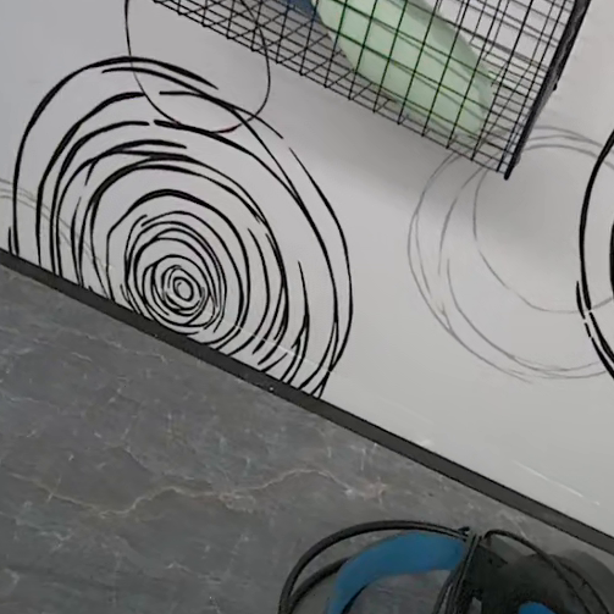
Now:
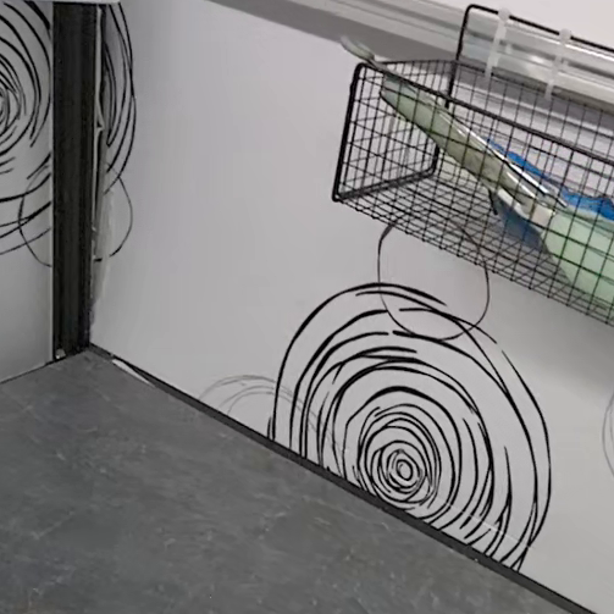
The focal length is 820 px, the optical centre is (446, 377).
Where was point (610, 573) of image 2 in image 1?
[418, 396]
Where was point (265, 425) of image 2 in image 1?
[4, 237]
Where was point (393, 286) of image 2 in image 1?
[149, 62]
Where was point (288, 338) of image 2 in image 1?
[21, 127]
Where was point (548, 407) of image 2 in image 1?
[346, 215]
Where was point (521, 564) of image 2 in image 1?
[322, 390]
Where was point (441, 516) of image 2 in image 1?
[229, 341]
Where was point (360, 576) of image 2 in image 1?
[128, 420]
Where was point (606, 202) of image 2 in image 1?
out of view
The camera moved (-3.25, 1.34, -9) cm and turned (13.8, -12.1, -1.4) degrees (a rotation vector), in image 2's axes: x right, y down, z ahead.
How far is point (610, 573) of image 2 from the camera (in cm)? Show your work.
In image 1: (418, 396)
Lens distortion: small, but non-square pixels can throw off triangulation
Estimated depth ≈ 75.6 cm
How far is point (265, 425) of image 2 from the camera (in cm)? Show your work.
In image 1: (4, 237)
Lens distortion: small, but non-square pixels can throw off triangulation
Estimated depth ≈ 89.8 cm
